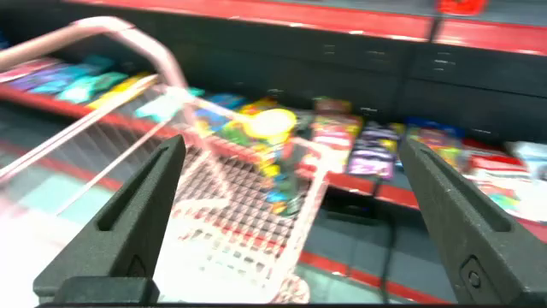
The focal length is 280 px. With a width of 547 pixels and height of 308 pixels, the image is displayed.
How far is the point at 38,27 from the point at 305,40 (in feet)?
3.905

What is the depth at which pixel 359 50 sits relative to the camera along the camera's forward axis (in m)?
0.815

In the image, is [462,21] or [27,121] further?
[27,121]

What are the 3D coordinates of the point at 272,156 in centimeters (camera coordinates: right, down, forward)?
(-0.3, -0.8, 46.1)

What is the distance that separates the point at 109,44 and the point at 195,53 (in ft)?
1.322

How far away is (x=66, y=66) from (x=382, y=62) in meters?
1.270

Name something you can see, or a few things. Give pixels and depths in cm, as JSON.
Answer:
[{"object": "yellow-lidded can", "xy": [278, 162], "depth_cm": 47.0}]

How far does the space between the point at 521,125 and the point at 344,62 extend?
0.547 meters

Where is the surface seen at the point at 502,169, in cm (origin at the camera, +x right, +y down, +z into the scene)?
(58.8, 1.8, 71.4)

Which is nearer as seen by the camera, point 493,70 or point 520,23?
point 520,23

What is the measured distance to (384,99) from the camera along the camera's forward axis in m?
0.891

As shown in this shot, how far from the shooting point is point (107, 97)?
1031 mm

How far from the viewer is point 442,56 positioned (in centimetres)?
75.6

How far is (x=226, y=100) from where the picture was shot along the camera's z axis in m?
1.016

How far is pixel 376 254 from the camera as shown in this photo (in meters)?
1.041

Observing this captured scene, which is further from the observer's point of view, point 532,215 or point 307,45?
point 307,45

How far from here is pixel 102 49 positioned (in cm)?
114.5

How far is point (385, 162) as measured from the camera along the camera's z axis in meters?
0.770
